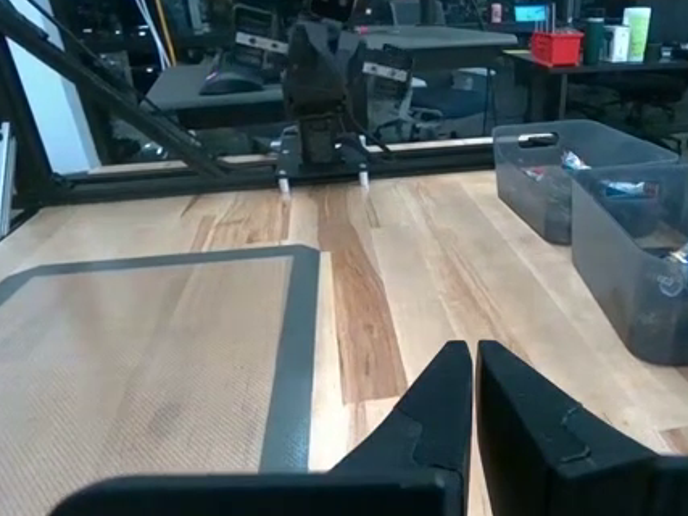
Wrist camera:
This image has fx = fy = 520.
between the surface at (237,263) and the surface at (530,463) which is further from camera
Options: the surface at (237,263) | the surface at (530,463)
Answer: the surface at (237,263)
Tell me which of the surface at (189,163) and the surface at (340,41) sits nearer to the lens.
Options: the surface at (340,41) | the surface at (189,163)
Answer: the surface at (340,41)
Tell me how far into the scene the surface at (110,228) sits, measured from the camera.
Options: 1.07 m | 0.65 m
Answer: 0.65 m
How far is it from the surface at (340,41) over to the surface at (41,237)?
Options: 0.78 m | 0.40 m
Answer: 0.40 m
